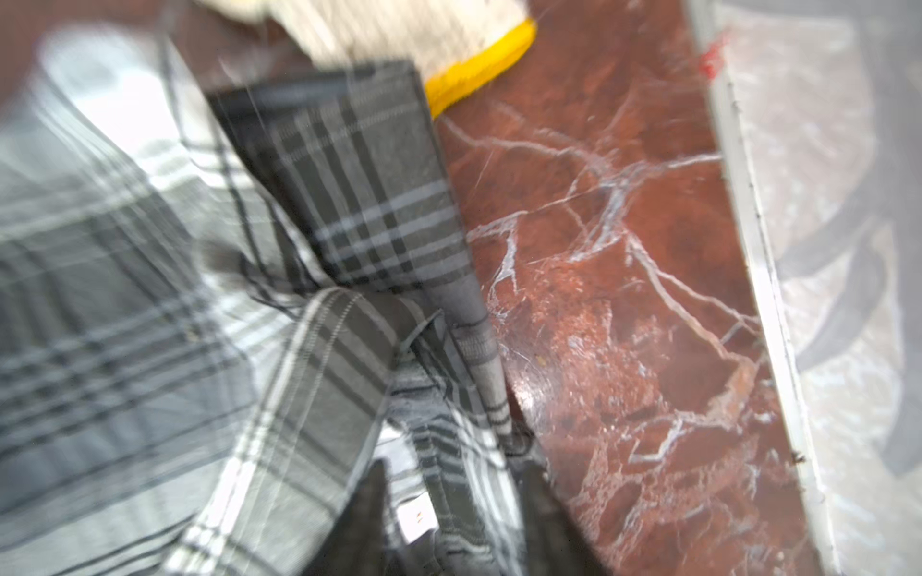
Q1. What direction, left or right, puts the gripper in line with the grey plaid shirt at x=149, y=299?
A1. left

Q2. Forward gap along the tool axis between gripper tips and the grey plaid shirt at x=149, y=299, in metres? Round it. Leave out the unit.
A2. 0.05

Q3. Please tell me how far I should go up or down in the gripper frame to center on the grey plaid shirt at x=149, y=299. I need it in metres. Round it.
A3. up: 0.03

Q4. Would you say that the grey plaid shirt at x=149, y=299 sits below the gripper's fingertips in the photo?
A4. no

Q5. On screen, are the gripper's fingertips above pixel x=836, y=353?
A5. no

